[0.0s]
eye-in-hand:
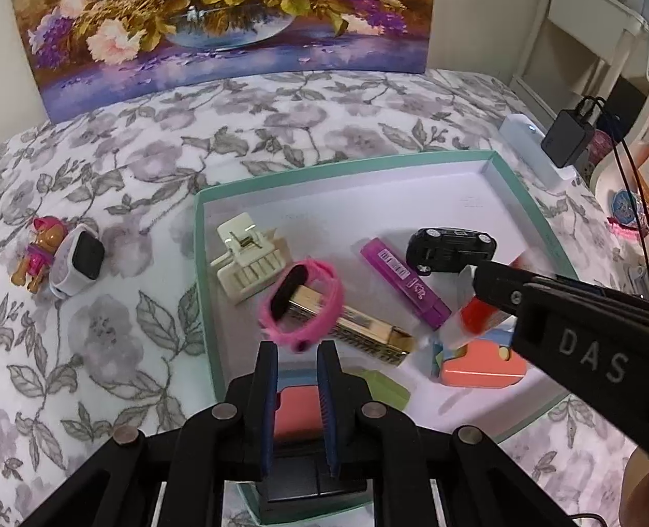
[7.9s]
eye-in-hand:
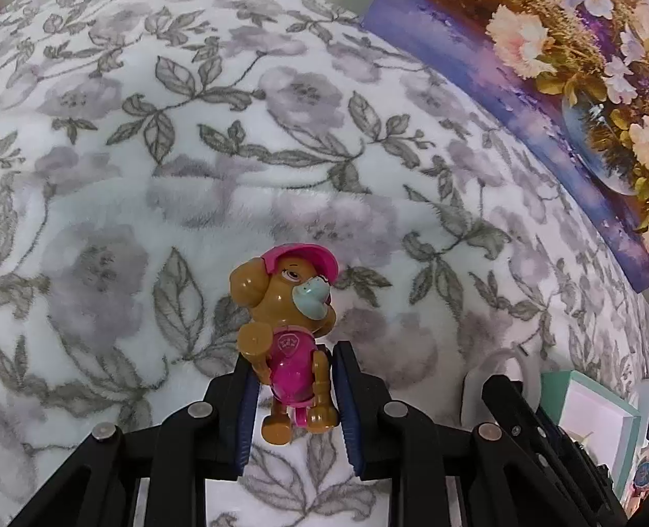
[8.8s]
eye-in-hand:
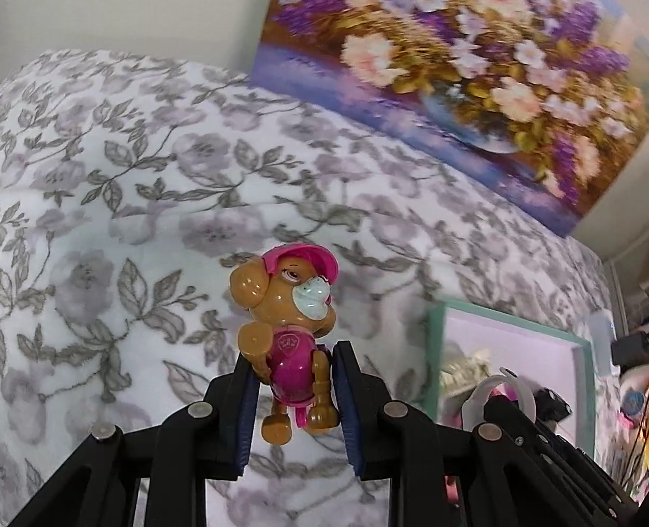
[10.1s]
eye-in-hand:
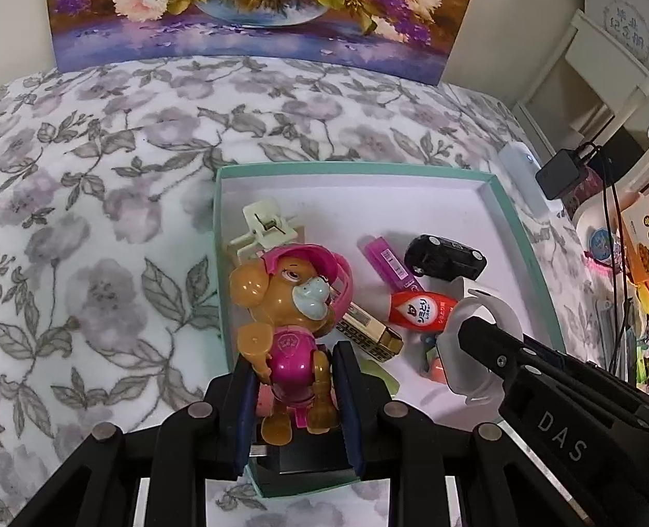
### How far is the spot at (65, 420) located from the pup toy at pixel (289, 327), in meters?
0.190

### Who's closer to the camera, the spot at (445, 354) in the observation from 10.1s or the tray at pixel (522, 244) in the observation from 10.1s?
spot at (445, 354) in the observation from 10.1s

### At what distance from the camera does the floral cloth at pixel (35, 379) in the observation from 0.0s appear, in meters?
0.165

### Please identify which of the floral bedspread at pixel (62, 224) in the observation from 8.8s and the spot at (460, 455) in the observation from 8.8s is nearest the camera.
spot at (460, 455) in the observation from 8.8s

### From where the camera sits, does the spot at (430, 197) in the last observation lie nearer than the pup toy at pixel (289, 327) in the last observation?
nope

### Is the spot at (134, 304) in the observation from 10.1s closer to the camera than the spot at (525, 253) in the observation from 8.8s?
yep

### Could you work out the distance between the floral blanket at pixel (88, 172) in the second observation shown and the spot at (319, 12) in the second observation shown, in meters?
0.290

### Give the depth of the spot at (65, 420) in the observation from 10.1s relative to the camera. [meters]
0.146

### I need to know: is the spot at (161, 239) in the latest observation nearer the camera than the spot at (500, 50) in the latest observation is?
yep

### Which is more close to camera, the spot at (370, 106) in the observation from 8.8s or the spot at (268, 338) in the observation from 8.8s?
spot at (268, 338) in the observation from 8.8s

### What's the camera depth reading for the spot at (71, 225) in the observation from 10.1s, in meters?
0.207

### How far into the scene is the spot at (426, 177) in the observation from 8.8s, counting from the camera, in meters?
0.402

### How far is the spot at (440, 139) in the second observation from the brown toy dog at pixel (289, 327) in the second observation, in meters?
0.217

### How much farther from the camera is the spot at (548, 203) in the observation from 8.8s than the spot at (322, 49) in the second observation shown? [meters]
0.187

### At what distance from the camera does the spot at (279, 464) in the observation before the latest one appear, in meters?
0.197

